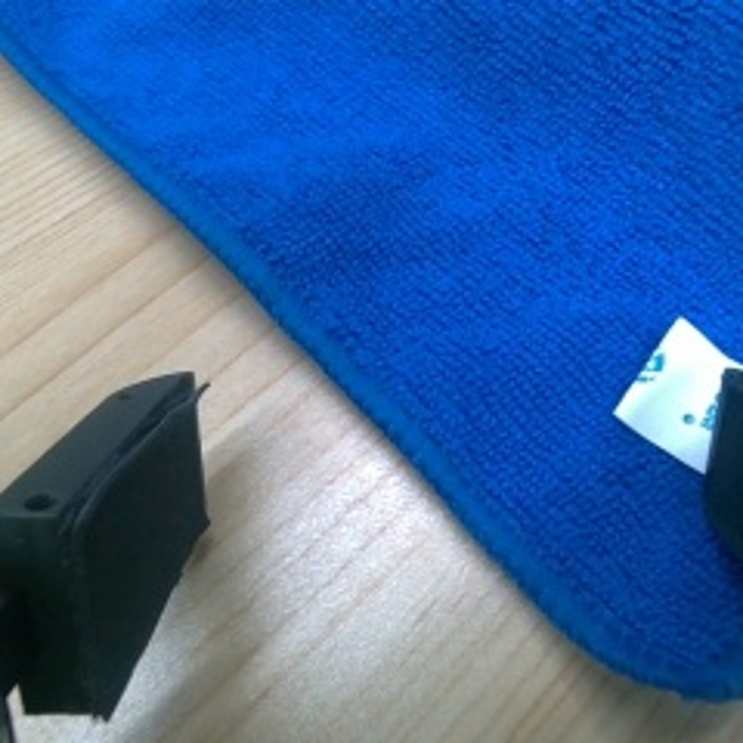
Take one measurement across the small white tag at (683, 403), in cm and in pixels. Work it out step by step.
Actual span ≈ 1.8 cm
Endpoints: (656, 445), (720, 350)
Span in pixels = √((720 - 656)² + (445 - 350)²) = 115 px
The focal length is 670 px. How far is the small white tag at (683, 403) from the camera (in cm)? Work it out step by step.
Depth = focal length · actual span / span in pixels = 670 · 1.8 / 115 = 10.5 cm
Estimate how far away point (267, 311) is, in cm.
12.1
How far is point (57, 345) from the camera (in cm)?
12.0
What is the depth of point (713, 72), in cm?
13.0
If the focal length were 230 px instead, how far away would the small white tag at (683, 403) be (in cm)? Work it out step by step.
Depth = focal length · actual span / span in pixels = 230 · 1.8 / 115 = 3.6 cm
